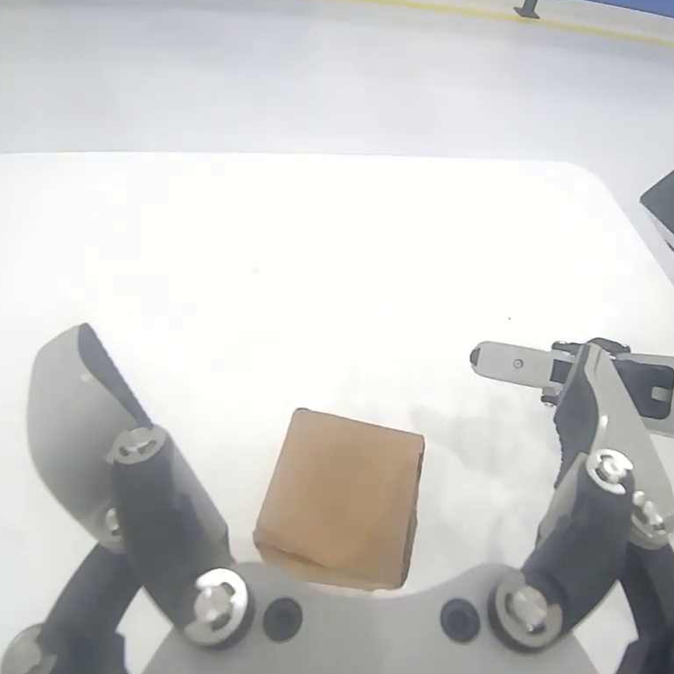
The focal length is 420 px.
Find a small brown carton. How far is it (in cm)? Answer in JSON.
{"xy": [339, 506], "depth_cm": 22.5}
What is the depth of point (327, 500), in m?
0.23
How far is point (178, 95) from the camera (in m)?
1.76
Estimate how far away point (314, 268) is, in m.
0.42
